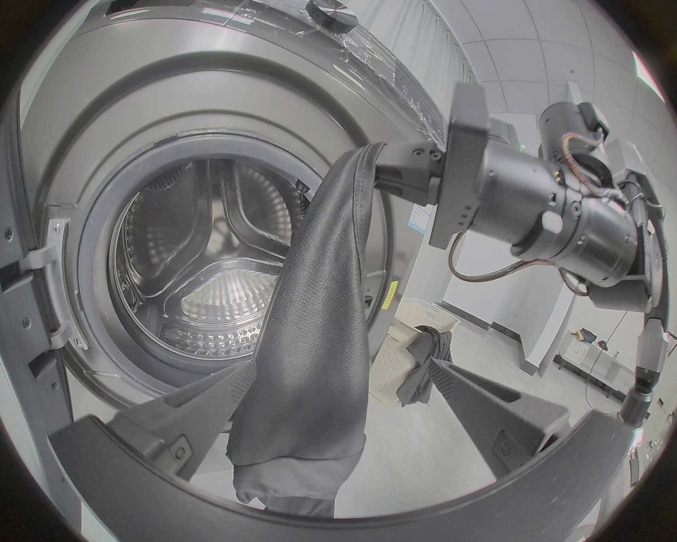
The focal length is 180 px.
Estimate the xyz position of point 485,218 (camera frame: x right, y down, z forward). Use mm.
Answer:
(83, -29, 83)

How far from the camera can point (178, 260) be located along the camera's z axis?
0.34 m

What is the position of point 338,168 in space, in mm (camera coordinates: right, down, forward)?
(0, -70, 116)

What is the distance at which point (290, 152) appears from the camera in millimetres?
153

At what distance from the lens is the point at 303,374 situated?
0.11 m

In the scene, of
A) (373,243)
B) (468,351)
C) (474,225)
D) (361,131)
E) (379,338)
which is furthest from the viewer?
(468,351)

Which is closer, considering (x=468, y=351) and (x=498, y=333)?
(x=468, y=351)

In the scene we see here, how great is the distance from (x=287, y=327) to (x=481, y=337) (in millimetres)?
2207

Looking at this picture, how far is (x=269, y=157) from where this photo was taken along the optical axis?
0.471ft

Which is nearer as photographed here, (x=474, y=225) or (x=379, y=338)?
(x=474, y=225)

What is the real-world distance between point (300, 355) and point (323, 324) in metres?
0.03

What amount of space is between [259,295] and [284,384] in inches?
16.82

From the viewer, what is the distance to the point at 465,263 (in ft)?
6.65

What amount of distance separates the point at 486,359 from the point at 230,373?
1745mm

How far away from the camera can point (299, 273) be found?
108mm

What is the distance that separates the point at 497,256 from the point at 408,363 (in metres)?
2.10

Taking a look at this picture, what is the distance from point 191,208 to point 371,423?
83.1cm

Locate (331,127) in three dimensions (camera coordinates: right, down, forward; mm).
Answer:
(-7, -155, 167)

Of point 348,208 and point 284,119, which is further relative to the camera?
point 284,119

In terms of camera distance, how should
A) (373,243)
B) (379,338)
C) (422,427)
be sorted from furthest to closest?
1. (422,427)
2. (379,338)
3. (373,243)

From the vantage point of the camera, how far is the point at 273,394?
0.10 meters

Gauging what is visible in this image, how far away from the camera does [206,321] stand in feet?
1.32

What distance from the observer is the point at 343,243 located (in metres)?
0.11
